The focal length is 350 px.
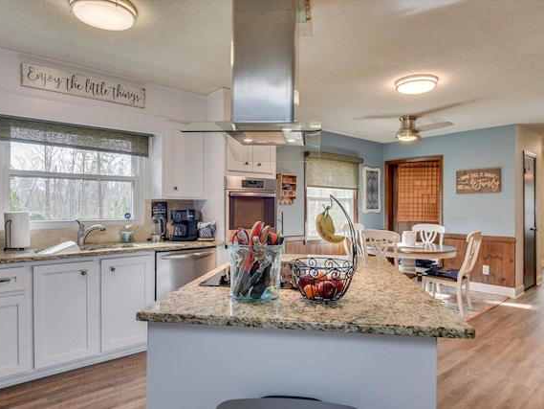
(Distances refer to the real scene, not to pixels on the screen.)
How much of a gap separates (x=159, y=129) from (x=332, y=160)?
9.23ft

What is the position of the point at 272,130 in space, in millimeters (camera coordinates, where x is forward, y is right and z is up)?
(1549, 5, 329)

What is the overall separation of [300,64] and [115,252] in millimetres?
2086

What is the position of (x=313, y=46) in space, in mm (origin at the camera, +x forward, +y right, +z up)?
(2442, 291, 1113)

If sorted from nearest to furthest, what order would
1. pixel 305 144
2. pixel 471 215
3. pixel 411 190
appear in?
pixel 305 144 < pixel 471 215 < pixel 411 190

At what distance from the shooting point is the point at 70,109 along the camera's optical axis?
9.30ft

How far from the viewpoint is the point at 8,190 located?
110 inches

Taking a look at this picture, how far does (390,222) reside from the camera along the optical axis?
6.16m

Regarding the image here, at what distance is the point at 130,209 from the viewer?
11.3 ft

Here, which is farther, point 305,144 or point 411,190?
point 411,190

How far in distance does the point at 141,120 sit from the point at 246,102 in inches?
80.6

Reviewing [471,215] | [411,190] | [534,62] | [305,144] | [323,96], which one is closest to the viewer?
[305,144]

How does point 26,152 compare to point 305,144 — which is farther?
point 26,152

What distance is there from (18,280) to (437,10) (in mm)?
3119

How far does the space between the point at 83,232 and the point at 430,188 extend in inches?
206

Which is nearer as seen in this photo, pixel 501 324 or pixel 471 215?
pixel 501 324

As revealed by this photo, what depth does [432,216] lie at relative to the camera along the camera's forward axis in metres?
5.86

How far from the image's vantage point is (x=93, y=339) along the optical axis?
266cm

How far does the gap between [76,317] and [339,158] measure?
402 centimetres

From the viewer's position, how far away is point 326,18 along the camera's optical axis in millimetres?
2074

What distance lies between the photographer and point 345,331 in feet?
3.46

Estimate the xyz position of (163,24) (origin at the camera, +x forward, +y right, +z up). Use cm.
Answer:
(221, -68, 114)

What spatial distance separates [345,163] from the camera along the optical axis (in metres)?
5.49
